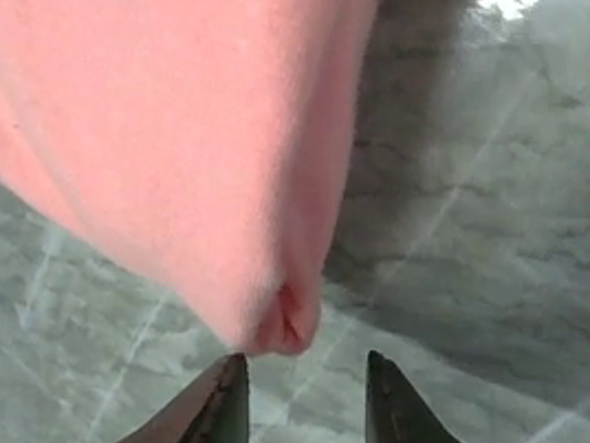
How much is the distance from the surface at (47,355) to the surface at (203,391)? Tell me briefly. They're about 110 mm apart.
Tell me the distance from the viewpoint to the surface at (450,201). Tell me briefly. I'd estimate 138 mm.
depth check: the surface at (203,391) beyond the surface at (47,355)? No
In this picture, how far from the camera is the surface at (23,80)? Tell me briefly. It's roughly 145 mm from the lens.
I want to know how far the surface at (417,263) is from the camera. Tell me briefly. Looks like 147 mm.
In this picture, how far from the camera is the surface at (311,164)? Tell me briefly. Around 128 mm.
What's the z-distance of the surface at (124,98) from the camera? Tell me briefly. About 135 mm from the camera.
